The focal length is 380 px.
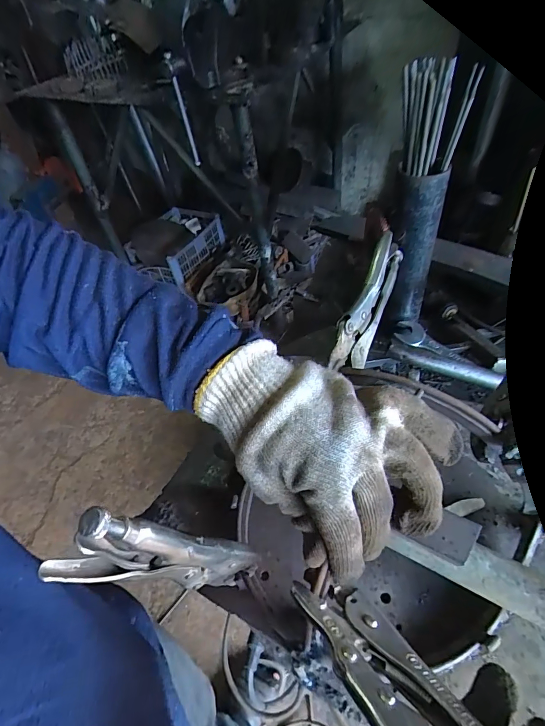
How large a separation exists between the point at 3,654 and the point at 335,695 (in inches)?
8.93

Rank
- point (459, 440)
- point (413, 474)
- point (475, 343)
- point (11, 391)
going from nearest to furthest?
point (413, 474) → point (459, 440) → point (475, 343) → point (11, 391)

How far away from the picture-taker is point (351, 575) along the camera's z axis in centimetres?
23.6

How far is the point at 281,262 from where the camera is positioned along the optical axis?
1898mm

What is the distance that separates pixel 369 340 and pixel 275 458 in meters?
0.177

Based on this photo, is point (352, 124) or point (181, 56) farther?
point (352, 124)

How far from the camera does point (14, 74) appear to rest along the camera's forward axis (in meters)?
1.848

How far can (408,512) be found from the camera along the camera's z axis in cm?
23.8

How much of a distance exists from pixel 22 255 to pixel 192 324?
111mm

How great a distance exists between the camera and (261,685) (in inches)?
34.81

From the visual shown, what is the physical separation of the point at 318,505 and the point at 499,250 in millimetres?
460

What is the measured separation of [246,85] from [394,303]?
3.086 ft

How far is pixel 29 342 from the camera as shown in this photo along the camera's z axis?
0.244 meters

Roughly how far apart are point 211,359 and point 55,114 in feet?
5.624

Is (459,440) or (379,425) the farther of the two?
(459,440)

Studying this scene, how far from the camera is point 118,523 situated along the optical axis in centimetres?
18.4

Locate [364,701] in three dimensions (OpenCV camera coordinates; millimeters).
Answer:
(45, 165, 186)

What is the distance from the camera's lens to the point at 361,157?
6.765 feet

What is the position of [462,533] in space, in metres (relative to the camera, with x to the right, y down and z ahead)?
(0.118, 0.106, 0.235)

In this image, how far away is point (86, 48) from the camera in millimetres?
1284

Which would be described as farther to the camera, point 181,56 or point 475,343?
point 181,56

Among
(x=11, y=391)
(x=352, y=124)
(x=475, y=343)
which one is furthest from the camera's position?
(x=352, y=124)

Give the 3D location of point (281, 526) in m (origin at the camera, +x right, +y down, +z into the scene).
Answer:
(0.008, 0.155, 0.360)
